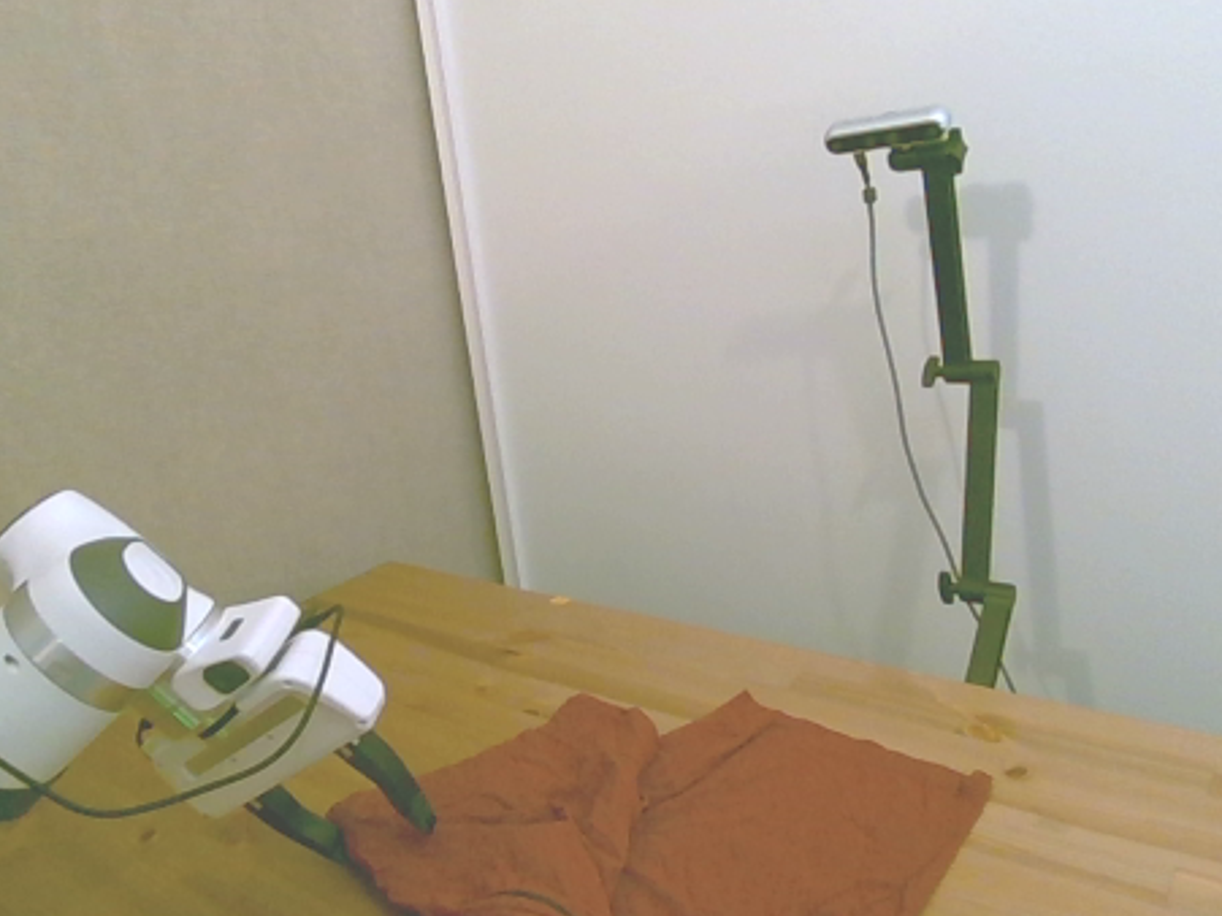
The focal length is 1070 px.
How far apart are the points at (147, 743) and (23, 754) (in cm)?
20.2
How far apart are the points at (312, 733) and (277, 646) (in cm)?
7.1
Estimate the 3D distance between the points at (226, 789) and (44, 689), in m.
0.221
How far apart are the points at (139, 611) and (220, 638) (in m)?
0.106
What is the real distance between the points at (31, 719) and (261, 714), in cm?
16.6
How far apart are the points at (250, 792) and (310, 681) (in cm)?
14.6
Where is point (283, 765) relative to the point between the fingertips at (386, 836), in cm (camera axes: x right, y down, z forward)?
-6.6, -6.5, -4.3
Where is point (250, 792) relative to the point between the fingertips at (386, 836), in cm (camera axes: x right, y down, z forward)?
-9.7, -3.7, -1.4
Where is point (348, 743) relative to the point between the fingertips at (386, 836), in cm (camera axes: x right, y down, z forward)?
-1.7, -8.6, -6.0
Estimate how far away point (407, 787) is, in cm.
76.7
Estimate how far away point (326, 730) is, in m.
0.724
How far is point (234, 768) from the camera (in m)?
0.769
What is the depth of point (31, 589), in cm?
61.7
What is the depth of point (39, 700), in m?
0.602
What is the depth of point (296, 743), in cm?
73.9
